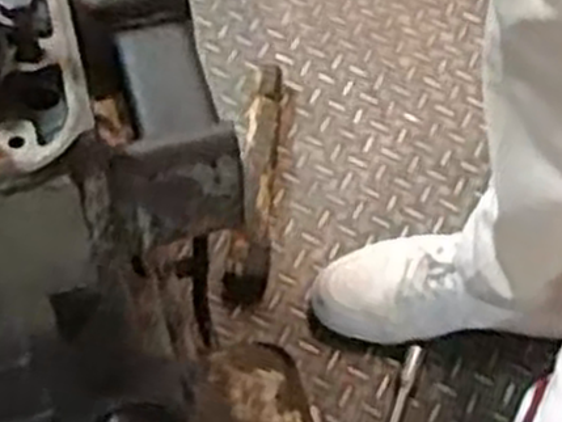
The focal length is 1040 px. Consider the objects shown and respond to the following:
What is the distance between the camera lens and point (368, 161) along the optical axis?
1.168 m

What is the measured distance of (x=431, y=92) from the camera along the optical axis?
1219 millimetres

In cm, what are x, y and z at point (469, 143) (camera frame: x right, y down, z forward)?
(21.1, -7.5, 117.1)

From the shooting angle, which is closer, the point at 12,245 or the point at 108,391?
the point at 12,245

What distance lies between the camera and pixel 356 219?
1124mm

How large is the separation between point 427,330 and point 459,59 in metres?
0.380

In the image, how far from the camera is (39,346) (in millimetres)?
554

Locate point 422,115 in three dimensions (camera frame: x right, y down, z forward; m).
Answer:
(0.163, -0.109, 1.203)

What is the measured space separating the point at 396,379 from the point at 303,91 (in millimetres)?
374

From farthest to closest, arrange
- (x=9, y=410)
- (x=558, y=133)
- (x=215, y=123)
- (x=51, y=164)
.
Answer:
(x=558, y=133), (x=9, y=410), (x=215, y=123), (x=51, y=164)

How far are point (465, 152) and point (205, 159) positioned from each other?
2.315 feet

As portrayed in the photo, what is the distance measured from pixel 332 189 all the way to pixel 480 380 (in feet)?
0.886

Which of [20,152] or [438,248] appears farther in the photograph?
[438,248]

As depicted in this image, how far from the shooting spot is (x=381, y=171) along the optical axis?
116.2cm

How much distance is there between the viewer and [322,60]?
4.072 ft

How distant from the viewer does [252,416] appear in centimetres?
91.5

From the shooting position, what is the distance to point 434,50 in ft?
4.112

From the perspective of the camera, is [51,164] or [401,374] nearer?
[51,164]

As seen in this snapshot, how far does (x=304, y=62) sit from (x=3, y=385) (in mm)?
732

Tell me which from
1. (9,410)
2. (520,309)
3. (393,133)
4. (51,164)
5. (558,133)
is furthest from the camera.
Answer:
(393,133)

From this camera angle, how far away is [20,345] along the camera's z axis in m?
0.555

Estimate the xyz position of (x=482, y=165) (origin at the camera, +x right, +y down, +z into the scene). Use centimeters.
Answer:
(22.4, -5.0, 116.0)

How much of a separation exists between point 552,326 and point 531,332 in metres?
0.023
